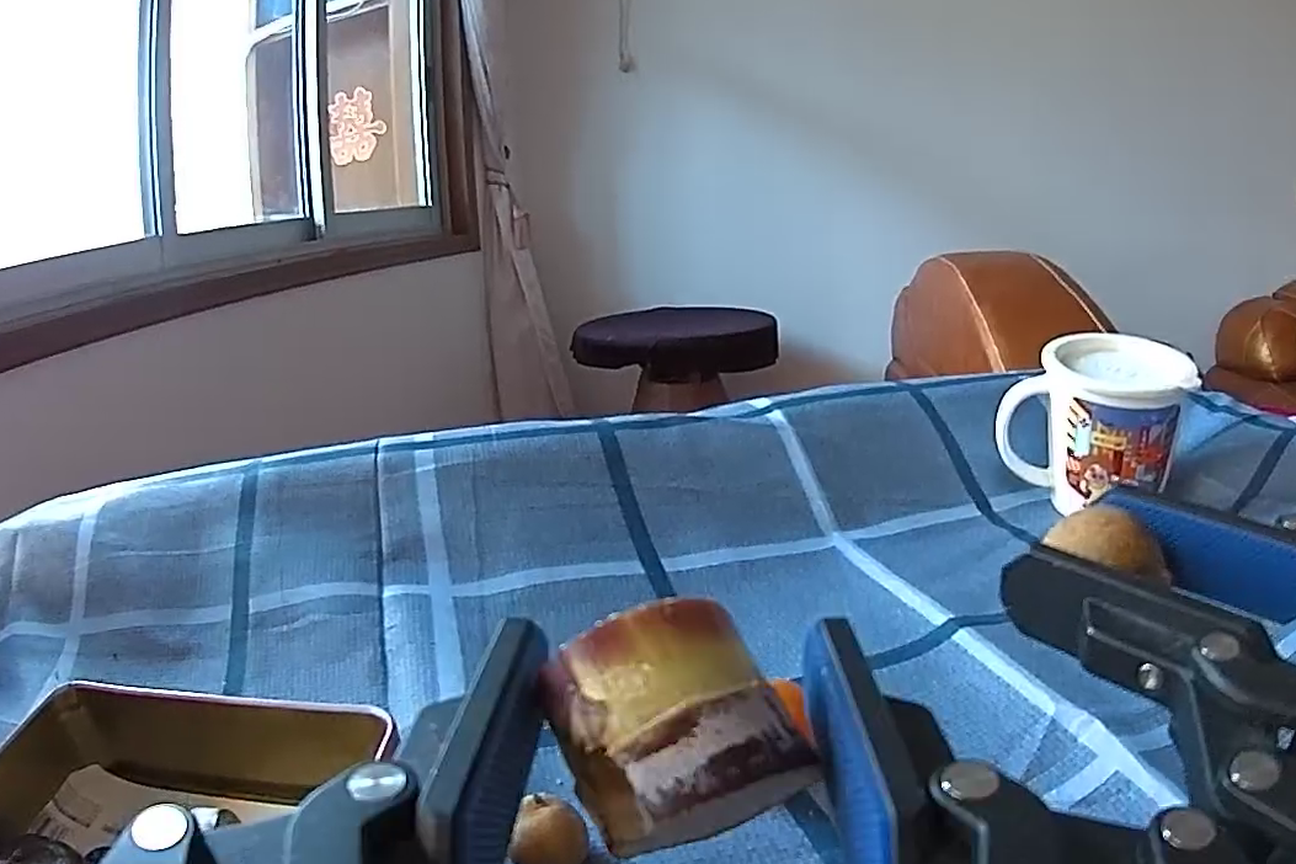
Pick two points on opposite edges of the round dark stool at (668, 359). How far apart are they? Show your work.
True span ≈ 56.7 cm
Edge pixels: (576, 362), (778, 357)
Apparent span = sqrt((778 - 576)^2 + (362 - 357)^2) = 202 px
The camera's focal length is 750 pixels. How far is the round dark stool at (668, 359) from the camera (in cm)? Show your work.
Depth = focal length * true span / apparent span = 750 * 56.7 / 202 = 210.5 cm
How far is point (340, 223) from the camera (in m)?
1.71
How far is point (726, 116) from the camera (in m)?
2.30
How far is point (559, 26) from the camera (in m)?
2.29
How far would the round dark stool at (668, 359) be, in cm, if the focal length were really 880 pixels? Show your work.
Depth = focal length * true span / apparent span = 880 * 56.7 / 202 = 247.0 cm
